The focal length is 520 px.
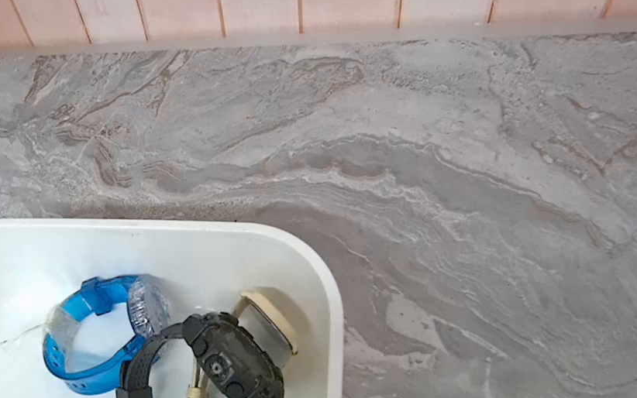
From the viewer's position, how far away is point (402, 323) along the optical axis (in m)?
0.31

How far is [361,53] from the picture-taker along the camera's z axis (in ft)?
1.44

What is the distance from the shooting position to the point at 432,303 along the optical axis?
12.29 inches

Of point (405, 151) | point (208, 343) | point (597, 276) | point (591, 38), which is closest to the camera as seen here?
point (208, 343)

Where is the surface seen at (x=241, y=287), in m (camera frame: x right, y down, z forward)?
(-0.044, 0.046, 0.288)

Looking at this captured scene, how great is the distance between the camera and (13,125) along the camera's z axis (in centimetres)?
43.0

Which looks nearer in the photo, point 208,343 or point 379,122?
point 208,343

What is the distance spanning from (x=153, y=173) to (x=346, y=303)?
0.17m

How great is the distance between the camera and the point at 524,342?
29.8 cm

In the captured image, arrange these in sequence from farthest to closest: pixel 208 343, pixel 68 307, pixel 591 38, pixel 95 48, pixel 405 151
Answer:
pixel 95 48, pixel 591 38, pixel 405 151, pixel 68 307, pixel 208 343

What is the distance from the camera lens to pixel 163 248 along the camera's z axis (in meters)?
0.28

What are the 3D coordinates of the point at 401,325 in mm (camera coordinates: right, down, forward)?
(43, 67, 305)

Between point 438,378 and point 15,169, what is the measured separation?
1.143ft

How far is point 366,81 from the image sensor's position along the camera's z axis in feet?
1.38

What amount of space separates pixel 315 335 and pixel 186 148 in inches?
7.70

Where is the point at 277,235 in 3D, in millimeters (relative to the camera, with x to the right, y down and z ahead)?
(-21, 17, 261)

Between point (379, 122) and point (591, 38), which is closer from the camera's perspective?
point (379, 122)

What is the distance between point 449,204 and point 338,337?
14.8cm

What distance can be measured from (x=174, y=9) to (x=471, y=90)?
0.832ft

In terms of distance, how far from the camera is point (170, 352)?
29.0cm

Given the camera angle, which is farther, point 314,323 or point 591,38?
point 591,38

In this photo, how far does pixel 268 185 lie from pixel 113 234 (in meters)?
0.12

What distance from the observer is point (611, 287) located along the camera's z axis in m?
0.32
